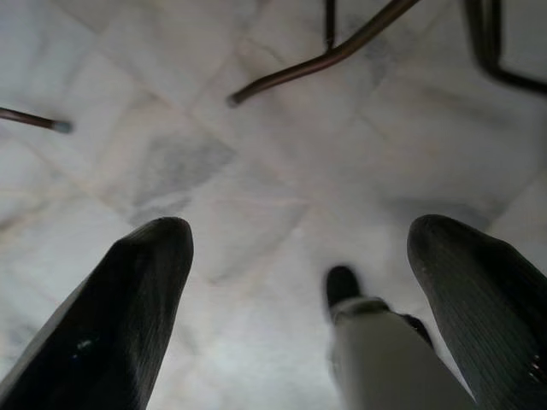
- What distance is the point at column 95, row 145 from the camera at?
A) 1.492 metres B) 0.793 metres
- B
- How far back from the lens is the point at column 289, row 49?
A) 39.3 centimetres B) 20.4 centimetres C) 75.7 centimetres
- C
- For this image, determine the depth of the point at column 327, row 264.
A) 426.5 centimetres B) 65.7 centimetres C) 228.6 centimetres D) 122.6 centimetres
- B
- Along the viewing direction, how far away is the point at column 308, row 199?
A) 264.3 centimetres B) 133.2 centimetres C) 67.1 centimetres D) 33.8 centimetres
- C
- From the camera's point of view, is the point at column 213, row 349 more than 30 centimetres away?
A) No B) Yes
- B
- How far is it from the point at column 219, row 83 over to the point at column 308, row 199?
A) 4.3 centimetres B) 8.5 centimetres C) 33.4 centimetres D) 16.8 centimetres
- C
